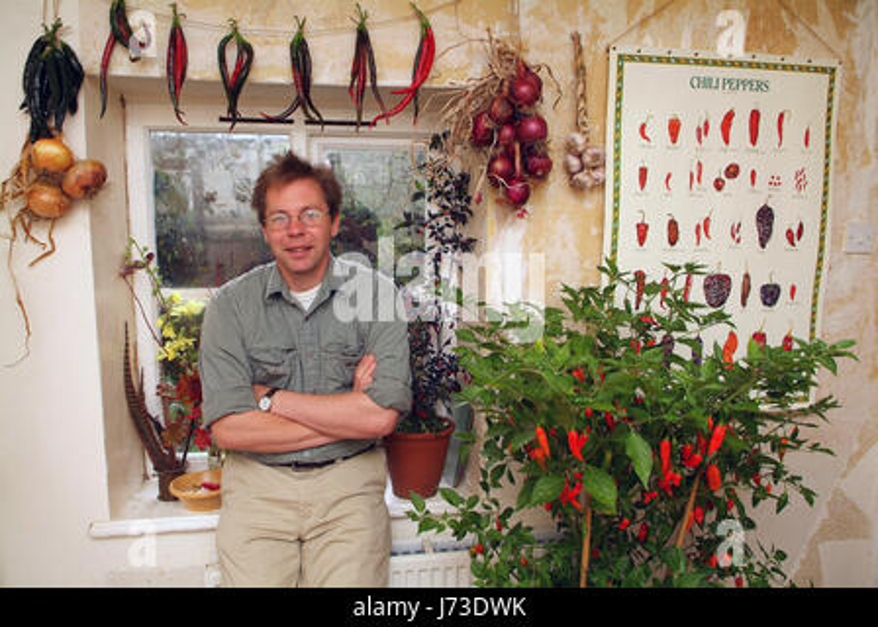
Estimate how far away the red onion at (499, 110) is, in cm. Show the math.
Opposite edges: (499, 96), (499, 124)
True size ≈ 7.7 cm
Size in the image = 124 - 96 = 28 px
Focal length ≈ 540 px
Depth = focal length * true size / size in the image = 540 * 7.7 / 28 = 148.5 cm
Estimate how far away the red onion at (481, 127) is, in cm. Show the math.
Opposite edges: (484, 112), (480, 147)
True size ≈ 9.9 cm
Size in the image = sqrt((484 - 480)^2 + (147 - 112)^2) = 35 px
Depth = focal length * true size / size in the image = 540 * 9.9 / 35 = 152.7 cm
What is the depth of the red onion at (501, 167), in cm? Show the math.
Opposite edges: (501, 153), (501, 185)
True size ≈ 9.0 cm
Size in the image = 185 - 153 = 32 px
Depth = focal length * true size / size in the image = 540 * 9.0 / 32 = 151.9 cm
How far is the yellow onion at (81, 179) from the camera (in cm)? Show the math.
Opposite edges: (61, 179), (107, 179)
True size ≈ 12.1 cm
Size in the image = 107 - 61 = 46 px
Depth = focal length * true size / size in the image = 540 * 12.1 / 46 = 142.0 cm
